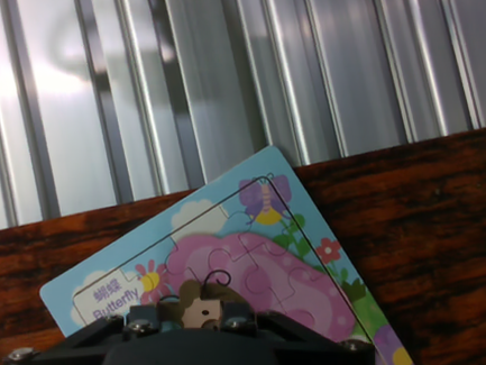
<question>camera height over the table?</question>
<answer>0.277 m</answer>
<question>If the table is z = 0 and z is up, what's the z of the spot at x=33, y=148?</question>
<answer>0.000 m</answer>
